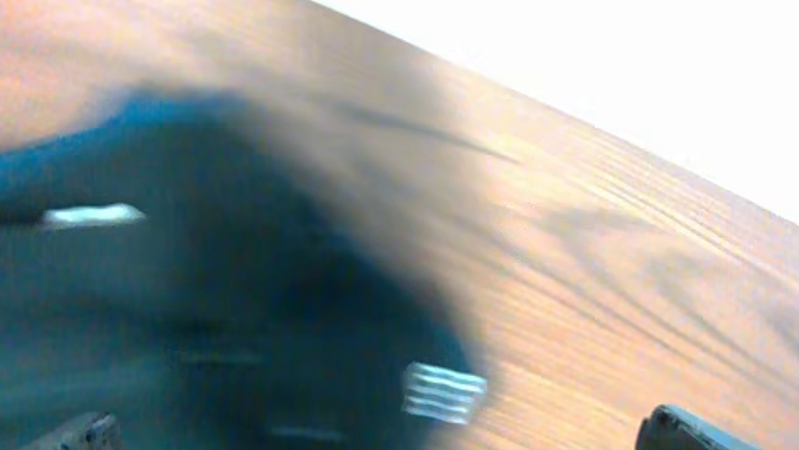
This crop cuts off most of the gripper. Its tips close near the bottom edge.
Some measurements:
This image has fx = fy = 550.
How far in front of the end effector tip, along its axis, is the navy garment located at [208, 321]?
8.0 in.
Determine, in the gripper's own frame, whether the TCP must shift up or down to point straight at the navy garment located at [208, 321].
Down.
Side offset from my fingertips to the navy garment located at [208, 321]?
Left 4.1 in.
